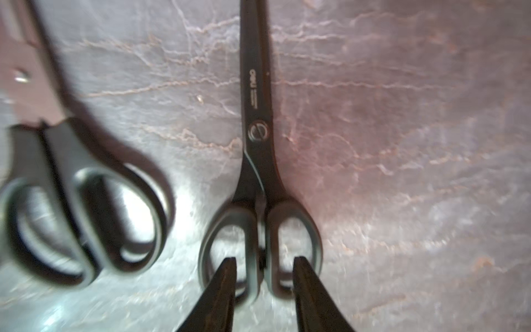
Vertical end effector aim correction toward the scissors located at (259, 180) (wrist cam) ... Up
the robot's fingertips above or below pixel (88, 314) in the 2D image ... Above
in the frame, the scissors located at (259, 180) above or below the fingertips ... Above
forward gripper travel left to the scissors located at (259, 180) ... 1.9 cm
